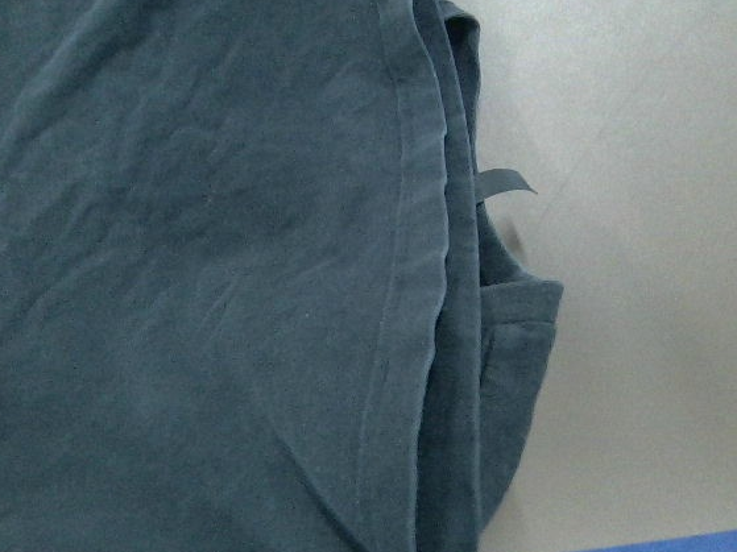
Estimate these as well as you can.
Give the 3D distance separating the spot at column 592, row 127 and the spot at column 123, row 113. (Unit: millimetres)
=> around 245 millimetres
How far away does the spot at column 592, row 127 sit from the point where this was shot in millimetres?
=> around 298 millimetres
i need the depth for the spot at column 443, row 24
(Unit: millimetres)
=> around 304 millimetres
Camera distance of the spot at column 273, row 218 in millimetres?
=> around 304 millimetres
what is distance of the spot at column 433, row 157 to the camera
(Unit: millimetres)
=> around 295 millimetres
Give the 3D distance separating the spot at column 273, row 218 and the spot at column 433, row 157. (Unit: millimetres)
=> around 84 millimetres
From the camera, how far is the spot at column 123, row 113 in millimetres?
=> around 332 millimetres
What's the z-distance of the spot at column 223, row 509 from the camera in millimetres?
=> around 273 millimetres
